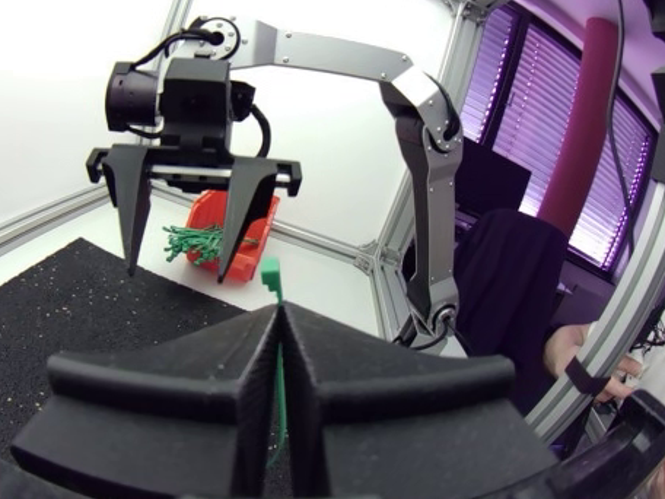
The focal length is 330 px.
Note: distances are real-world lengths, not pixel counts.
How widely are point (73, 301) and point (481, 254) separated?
1074 mm

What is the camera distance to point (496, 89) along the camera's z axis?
219.2 centimetres

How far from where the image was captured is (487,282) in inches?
40.78

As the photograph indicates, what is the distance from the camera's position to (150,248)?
1.888ft

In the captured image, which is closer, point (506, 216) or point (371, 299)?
point (371, 299)

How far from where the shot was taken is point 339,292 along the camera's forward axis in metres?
0.712

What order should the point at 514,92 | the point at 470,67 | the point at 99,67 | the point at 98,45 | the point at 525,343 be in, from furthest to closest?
1. the point at 514,92
2. the point at 525,343
3. the point at 470,67
4. the point at 99,67
5. the point at 98,45

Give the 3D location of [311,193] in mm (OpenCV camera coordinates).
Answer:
(-53, -145, 844)

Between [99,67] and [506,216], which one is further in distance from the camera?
[506,216]

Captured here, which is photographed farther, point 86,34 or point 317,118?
point 317,118

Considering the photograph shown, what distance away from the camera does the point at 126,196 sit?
17.9 centimetres

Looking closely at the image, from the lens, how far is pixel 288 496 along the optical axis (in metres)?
0.262

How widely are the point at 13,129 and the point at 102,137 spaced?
11.38 inches

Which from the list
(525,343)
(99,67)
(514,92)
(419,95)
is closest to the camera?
(419,95)

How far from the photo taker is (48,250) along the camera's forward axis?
42.4 cm

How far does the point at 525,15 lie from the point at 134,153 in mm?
2961

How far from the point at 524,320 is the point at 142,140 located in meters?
1.457

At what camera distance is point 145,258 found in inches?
21.18

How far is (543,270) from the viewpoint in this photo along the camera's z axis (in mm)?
1054

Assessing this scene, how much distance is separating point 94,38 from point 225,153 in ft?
1.800

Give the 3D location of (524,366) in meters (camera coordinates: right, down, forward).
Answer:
(0.857, 0.522, 1.216)

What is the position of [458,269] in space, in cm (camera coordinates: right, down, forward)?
(42.8, 7.1, 106.2)

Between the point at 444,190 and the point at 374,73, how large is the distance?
160mm
